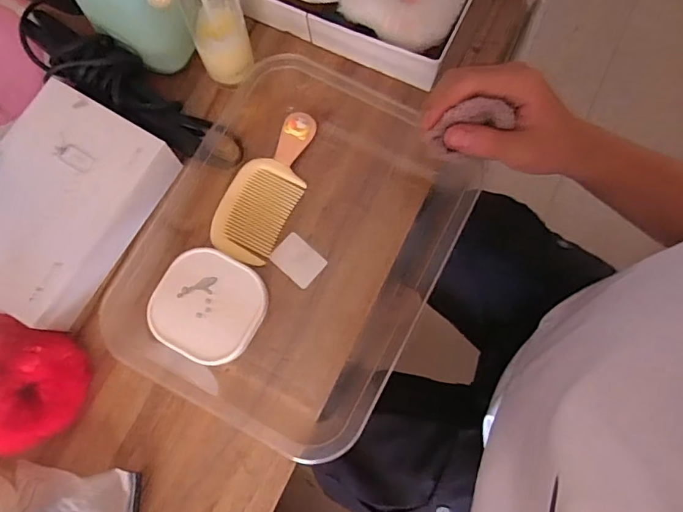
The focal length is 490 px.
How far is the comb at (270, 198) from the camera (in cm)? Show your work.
Edges: (306, 113), (230, 257)
Real size ~ 13.4 cm
Size in the image = sqrt((306 - 230)**2 + (257 - 113)**2) = 163 px
Distance from the camera = focal length * real size / size in the image = 490 * 13.4 / 163 = 40.3 cm
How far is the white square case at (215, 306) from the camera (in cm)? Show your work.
Edges: (235, 260), (180, 354)
Real size ~ 8.4 cm
Size in the image = sqrt((235 - 180)**2 + (354 - 260)**2) = 109 px
Distance from the camera = focal length * real size / size in the image = 490 * 8.4 / 109 = 37.8 cm
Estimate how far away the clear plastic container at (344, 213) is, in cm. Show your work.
Edges: (385, 94), (205, 410)
Real size ~ 28.3 cm
Size in the image = sqrt((385 - 205)**2 + (410 - 94)**2) = 364 px
Distance from the camera = focal length * real size / size in the image = 490 * 28.3 / 364 = 38.1 cm
